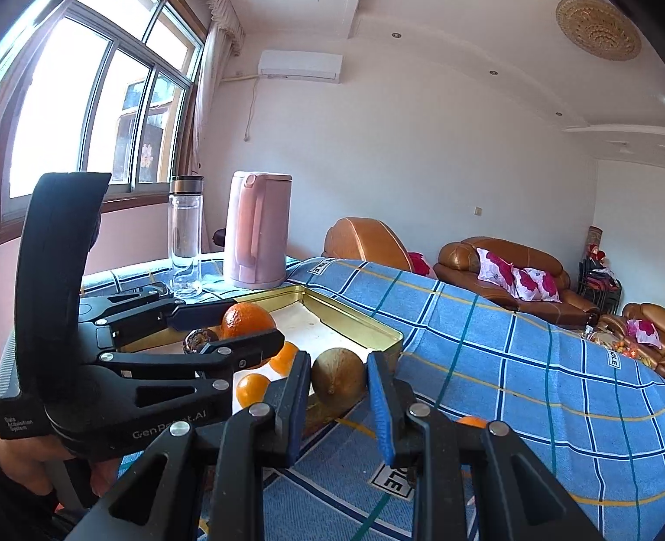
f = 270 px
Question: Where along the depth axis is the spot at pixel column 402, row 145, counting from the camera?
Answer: Estimated at 240 cm.

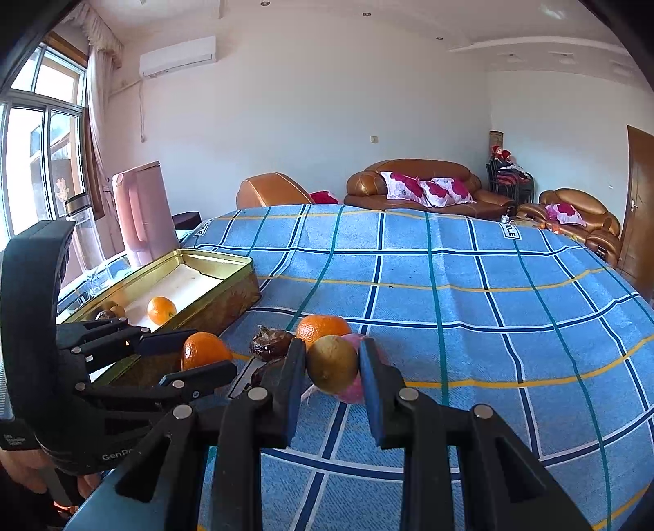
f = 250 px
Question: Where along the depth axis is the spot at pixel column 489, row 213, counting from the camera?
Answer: Estimated at 237 cm.

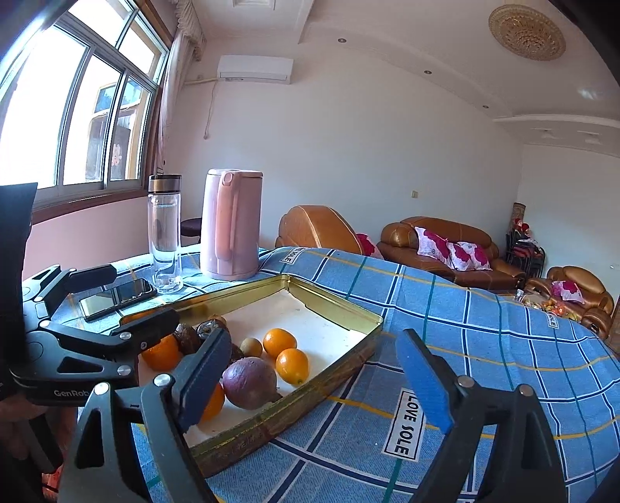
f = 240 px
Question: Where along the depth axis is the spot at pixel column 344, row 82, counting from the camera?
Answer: Estimated at 211 cm.

